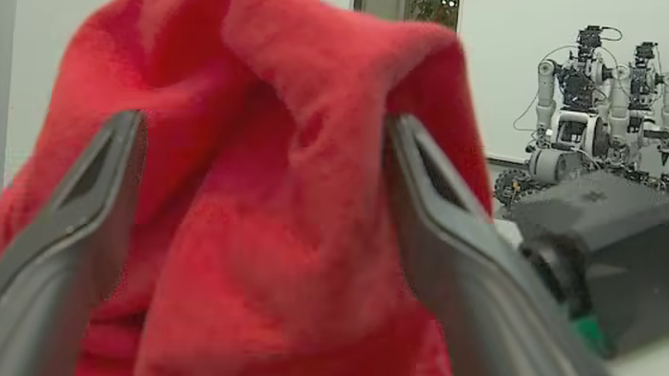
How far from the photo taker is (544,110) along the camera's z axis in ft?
9.98

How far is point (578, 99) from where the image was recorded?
9.719 feet

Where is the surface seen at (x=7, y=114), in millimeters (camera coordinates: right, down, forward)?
(-448, -97, 757)

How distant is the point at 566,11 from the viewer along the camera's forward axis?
4.09 metres

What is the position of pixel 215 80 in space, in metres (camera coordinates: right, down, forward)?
(-0.024, -0.022, 0.120)

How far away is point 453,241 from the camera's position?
0.08m

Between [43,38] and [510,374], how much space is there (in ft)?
2.83

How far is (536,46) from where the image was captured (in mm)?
4208

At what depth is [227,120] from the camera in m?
0.12

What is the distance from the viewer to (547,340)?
0.232ft

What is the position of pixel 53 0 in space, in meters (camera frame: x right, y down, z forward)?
(-0.402, -0.267, 0.778)

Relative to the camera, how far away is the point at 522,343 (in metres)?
0.07

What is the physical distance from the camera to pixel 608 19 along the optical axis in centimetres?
397.8

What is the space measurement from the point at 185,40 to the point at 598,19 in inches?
172.99
